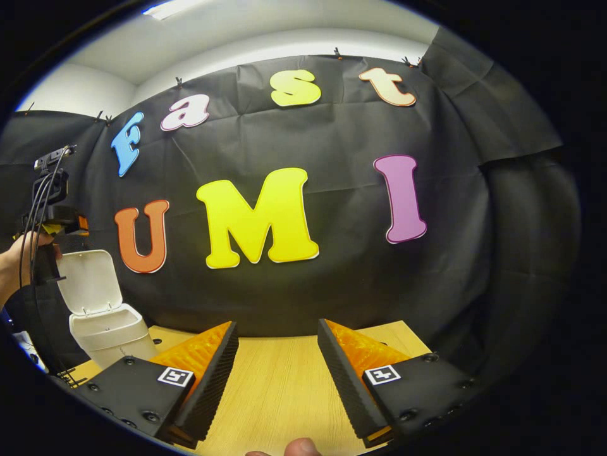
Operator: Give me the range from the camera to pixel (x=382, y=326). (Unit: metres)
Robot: 0.659 m
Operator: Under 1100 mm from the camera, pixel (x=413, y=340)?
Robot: yes
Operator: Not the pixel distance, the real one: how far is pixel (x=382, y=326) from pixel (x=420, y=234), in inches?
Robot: 16.2 in
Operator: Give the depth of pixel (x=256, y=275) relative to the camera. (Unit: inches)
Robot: 24.0 in
